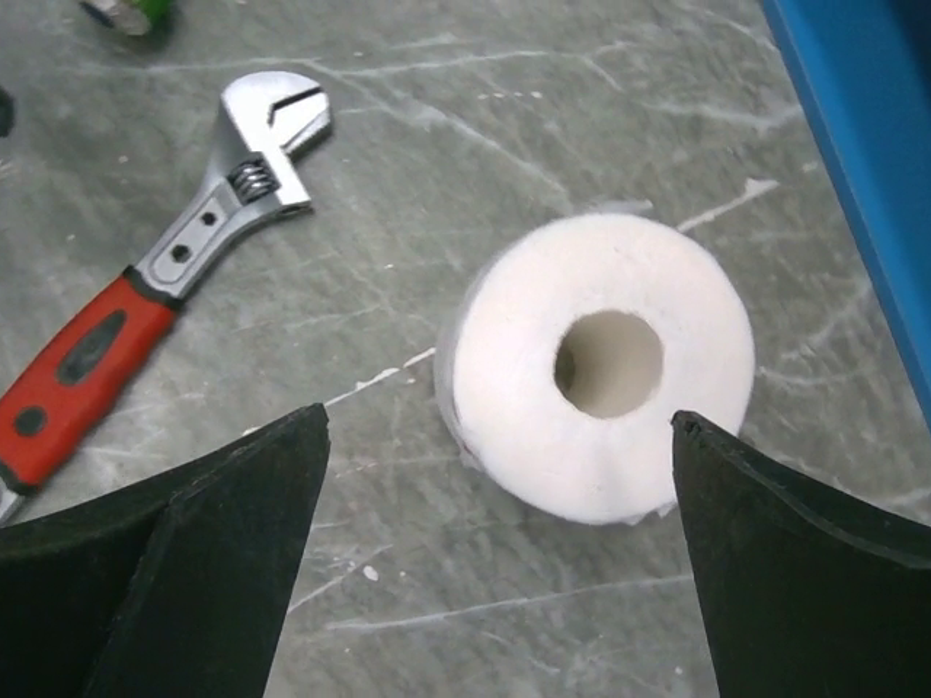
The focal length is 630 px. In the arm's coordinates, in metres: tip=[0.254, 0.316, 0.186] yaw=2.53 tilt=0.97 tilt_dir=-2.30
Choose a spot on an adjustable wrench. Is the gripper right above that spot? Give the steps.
Adjustable wrench: pixel (274, 119)
Going straight down, the gripper lands at: (471, 419)
Offset right in the image ≈ -0.089 m
Offset up in the image ≈ 0.142 m
Image right, in the arm's axes = (cos(yaw), sin(yaw)) = (cos(2.53), sin(2.53)) = (-0.819, 0.574)
Image up, in the arm's axes = (-sin(yaw), cos(yaw)) = (-0.574, -0.819)
Move = offset right · image right + offset up · image up = -0.089 · (-0.819, 0.574) + 0.142 · (-0.574, -0.819) = (-0.009, -0.167) m
New position = tip + move = (0.254, 0.316) + (-0.009, -0.167) = (0.245, 0.149) m
Length of the move = √((-0.009)² + (-0.167)²) = 0.167 m
Lined up (within 0.02 m)? 0.167 ≥ 0.02, so no
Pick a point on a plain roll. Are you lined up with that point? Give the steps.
Plain roll: pixel (595, 341)
Going straight down, the gripper lands at: (471, 419)
Offset right in the image ≈ 0.047 m
Offset up in the image ≈ 0.029 m
Image right, in the arm's axes = (cos(yaw), sin(yaw)) = (cos(2.53), sin(2.53)) = (-0.819, 0.574)
Image up, in the arm's axes = (-sin(yaw), cos(yaw)) = (-0.574, -0.819)
Move = offset right · image right + offset up · image up = 0.047 · (-0.819, 0.574) + 0.029 · (-0.574, -0.819) = (-0.055, 0.003) m
New position = tip + move = (0.254, 0.316) + (-0.055, 0.003) = (0.199, 0.319) m
Length of the move = √((-0.055)² + 0.003²) = 0.055 m
Lined up (within 0.02 m)? 0.055 ≥ 0.02, so no
